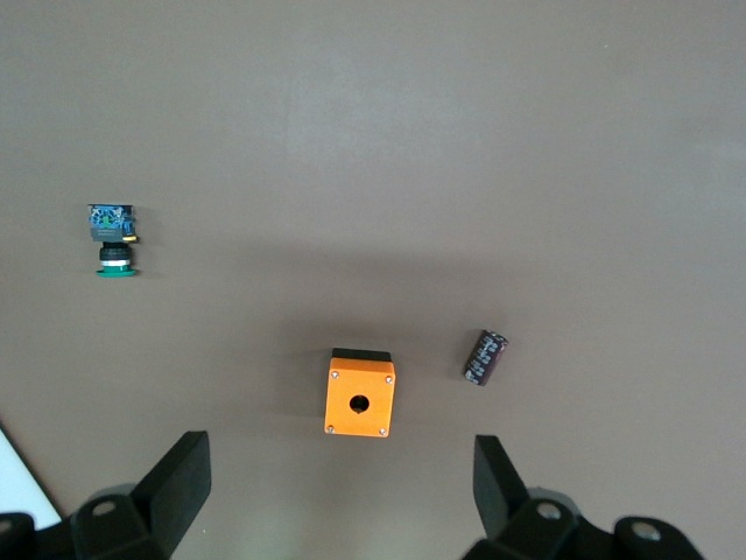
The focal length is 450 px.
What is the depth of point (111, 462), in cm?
56.9
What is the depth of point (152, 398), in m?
0.551
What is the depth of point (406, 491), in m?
0.597
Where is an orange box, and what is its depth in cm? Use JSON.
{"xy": [361, 373], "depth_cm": 48.9}
